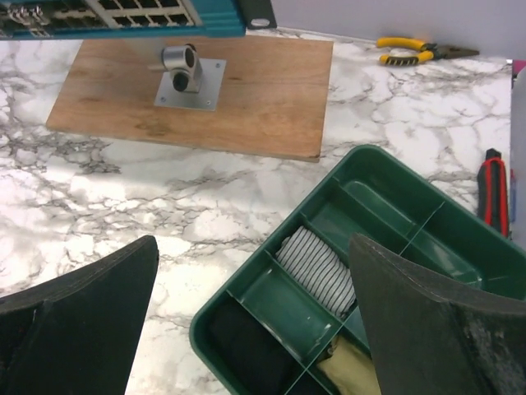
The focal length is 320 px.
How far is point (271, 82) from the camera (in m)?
0.515
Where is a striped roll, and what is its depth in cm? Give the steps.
Location: (316, 270)
Opposite edges: (306, 288), (337, 254)
Size in the image = √((337 - 306)² + (288 - 254)²) = 46 px
True size ≈ 5.4 cm
Depth = focal length × true size / size in the image = 320 × 5.4 / 46 = 37.6 cm
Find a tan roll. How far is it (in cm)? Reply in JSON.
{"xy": [349, 371], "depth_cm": 33.6}
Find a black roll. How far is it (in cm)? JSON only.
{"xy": [246, 346], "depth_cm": 34.2}
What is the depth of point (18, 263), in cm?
45.0
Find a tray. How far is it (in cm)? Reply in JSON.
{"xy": [271, 238], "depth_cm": 36.0}
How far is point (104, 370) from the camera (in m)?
0.098
